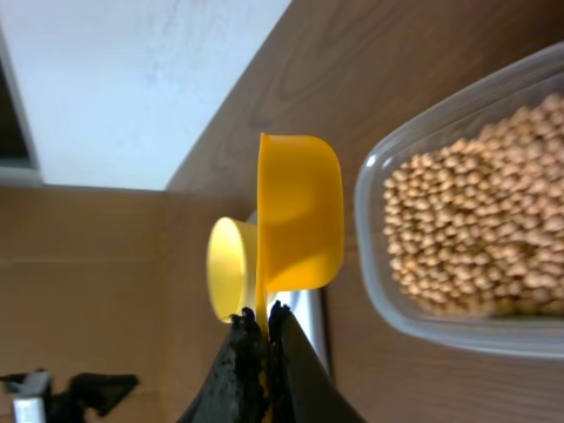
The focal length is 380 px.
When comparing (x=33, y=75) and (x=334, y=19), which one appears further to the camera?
(x=33, y=75)

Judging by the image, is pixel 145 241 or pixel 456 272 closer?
pixel 456 272

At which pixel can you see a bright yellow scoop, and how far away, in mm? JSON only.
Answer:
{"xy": [300, 212], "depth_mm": 110}

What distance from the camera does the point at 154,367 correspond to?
1.080 m

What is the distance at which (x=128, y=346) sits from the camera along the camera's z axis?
41.74 inches

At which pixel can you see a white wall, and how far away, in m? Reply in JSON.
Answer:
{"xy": [141, 81], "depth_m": 0.629}

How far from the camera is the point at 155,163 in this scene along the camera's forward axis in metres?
0.983

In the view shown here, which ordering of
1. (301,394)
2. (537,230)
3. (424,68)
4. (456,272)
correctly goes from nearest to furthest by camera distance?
(301,394)
(537,230)
(456,272)
(424,68)

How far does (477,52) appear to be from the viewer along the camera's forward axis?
0.869 feet

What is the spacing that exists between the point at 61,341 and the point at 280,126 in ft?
2.925

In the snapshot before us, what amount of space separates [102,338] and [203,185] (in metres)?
0.578

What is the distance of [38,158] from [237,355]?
102.1 cm

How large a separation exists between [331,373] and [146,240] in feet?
2.972

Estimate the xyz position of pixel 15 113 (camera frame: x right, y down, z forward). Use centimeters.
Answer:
(-51.5, -19.0, 69.5)

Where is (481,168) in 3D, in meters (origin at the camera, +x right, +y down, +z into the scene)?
(0.103, -0.022, 0.205)

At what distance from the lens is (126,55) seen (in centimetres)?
56.3

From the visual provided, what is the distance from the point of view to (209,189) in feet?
2.545

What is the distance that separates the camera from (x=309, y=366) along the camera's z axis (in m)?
0.068

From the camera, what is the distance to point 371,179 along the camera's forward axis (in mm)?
246

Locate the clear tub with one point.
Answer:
(375, 254)
